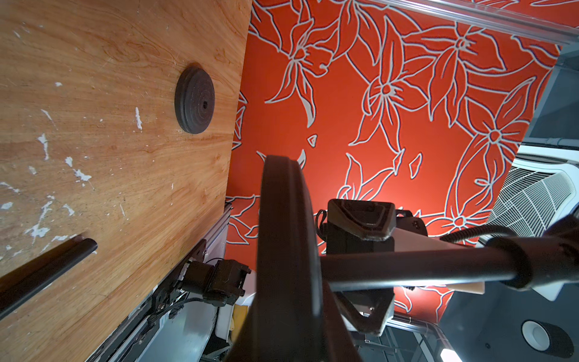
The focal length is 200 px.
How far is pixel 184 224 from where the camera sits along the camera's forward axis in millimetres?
444

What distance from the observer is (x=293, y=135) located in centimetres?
71.7

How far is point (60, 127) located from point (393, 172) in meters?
0.779

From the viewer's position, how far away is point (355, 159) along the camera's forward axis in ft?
2.355

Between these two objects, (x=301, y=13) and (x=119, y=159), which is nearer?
(x=119, y=159)

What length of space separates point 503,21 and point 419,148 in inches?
15.65

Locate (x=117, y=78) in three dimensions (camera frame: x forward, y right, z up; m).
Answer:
(0.226, -0.196, 0.101)

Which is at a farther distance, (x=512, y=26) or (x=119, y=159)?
(x=512, y=26)

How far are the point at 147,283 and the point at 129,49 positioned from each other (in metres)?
0.345

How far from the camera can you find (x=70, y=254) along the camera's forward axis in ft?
0.671

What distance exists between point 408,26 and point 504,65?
1.059 feet

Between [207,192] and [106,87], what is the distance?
13.46 inches

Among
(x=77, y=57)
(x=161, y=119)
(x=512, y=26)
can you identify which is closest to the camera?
(x=77, y=57)

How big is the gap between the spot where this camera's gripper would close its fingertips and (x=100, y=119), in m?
0.262

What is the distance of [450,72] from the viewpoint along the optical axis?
64.4 centimetres

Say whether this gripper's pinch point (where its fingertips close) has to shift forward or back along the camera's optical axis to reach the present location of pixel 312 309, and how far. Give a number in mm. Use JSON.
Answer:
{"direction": "back", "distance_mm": 31}

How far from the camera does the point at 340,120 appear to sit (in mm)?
695

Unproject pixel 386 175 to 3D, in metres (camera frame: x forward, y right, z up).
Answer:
(0.722, 0.333, 0.000)

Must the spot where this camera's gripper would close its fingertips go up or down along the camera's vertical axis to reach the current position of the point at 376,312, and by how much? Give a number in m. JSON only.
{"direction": "down", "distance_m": 0.068}

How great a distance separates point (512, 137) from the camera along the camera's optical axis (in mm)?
671

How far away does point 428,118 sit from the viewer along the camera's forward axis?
0.675m

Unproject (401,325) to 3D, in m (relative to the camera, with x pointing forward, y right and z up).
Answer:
(0.070, 0.037, -0.049)

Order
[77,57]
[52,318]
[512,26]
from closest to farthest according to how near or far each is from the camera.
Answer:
[77,57] < [52,318] < [512,26]

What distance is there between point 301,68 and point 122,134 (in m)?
0.561

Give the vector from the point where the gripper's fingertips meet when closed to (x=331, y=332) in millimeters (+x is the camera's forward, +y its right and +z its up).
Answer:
(-27, 13, 1)

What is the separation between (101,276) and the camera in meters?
0.261

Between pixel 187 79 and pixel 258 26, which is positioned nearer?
pixel 187 79
